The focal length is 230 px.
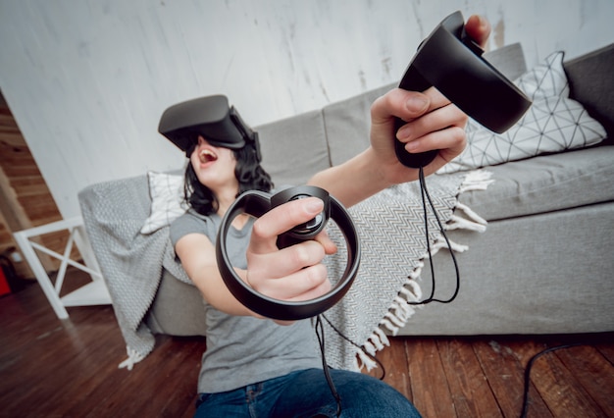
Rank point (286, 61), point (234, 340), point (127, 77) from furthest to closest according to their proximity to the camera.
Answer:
point (127, 77) → point (286, 61) → point (234, 340)

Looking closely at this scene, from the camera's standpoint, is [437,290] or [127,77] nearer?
[437,290]

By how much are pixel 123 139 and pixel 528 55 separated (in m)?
2.66

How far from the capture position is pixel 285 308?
207 mm

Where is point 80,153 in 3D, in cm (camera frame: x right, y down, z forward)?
(-190, -46, 194)

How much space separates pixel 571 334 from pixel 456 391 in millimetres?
418

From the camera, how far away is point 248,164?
2.37 feet

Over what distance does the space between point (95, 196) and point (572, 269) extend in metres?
1.64

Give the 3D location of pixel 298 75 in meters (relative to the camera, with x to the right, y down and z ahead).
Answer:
(-0.05, -0.83, 1.43)

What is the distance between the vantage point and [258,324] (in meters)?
0.55

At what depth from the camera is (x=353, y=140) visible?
4.07 ft

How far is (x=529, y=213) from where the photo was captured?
0.62 metres

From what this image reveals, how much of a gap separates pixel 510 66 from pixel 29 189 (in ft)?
15.7

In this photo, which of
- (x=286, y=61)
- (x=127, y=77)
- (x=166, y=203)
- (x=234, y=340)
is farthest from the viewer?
(x=127, y=77)

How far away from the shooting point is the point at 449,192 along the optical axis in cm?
66

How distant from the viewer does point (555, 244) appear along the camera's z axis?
1.99ft

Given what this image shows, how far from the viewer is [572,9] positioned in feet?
3.50

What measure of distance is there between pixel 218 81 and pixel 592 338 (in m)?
2.07

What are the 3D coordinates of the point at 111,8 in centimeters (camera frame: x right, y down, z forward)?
(-133, -136, 156)

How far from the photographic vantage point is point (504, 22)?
3.76ft

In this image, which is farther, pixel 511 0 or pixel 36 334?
pixel 36 334

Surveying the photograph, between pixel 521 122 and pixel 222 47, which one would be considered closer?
pixel 521 122

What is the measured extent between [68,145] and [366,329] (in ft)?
8.76
